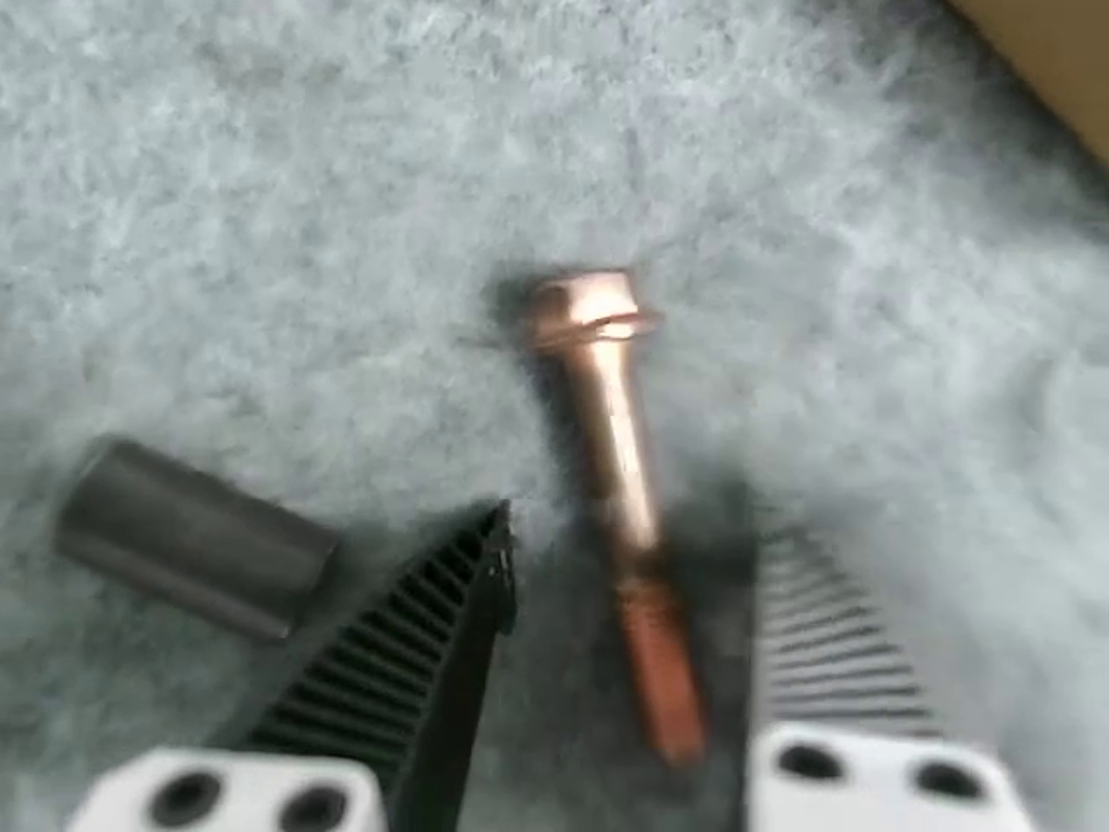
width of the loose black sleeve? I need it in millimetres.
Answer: 18mm
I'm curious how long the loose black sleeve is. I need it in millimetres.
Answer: 35mm
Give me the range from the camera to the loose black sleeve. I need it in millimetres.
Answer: 106mm
